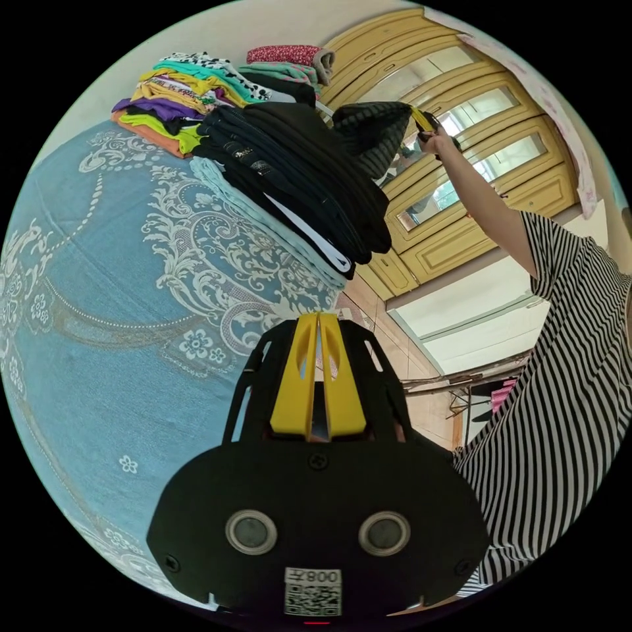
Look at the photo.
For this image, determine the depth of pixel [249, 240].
42 centimeters
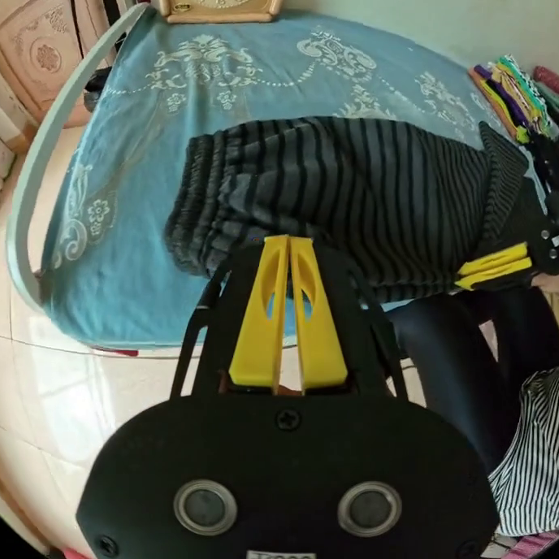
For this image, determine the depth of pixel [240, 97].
44 centimeters
